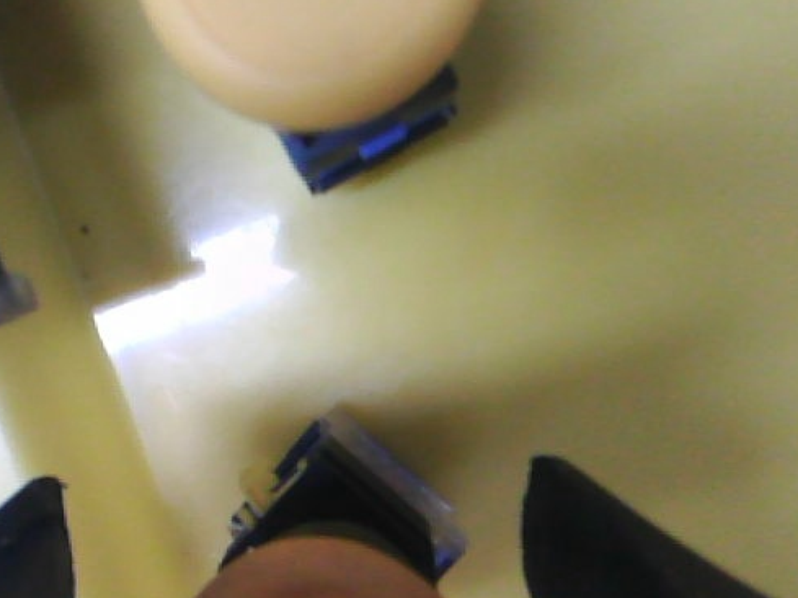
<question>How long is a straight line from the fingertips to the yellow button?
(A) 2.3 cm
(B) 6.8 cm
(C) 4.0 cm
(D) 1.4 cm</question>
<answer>B</answer>
